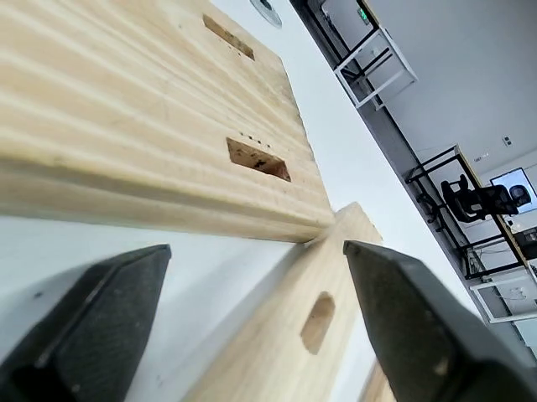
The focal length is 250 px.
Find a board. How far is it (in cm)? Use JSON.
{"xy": [284, 356], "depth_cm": 9.8}
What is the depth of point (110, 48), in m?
0.096
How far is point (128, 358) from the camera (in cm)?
6.9
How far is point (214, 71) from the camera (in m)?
0.145
